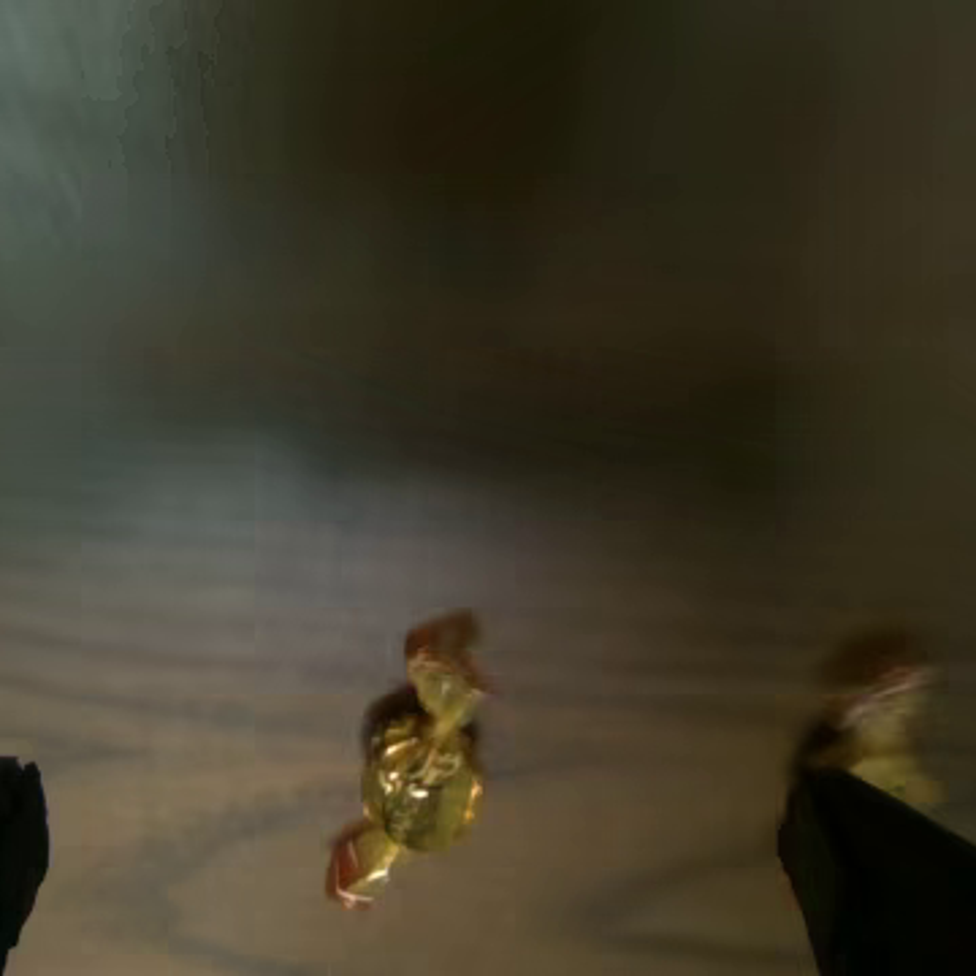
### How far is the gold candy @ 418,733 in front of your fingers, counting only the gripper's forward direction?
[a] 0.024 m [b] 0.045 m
b

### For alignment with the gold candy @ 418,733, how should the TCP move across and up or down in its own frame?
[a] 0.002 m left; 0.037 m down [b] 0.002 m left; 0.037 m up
a

